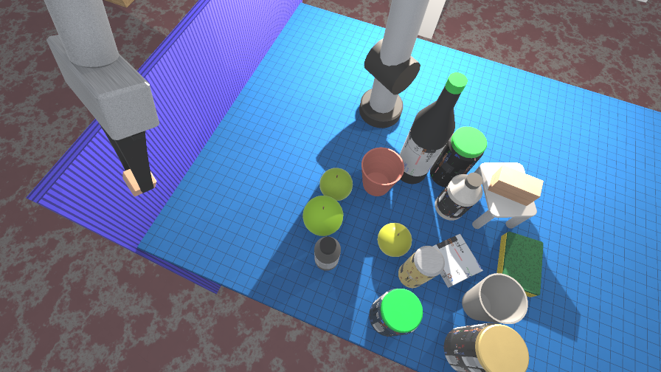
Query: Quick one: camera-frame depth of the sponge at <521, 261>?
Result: 0.683 m
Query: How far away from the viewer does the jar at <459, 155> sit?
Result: 0.667 m
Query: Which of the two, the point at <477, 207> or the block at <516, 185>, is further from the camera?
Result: the point at <477, 207>
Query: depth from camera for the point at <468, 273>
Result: 0.672 m
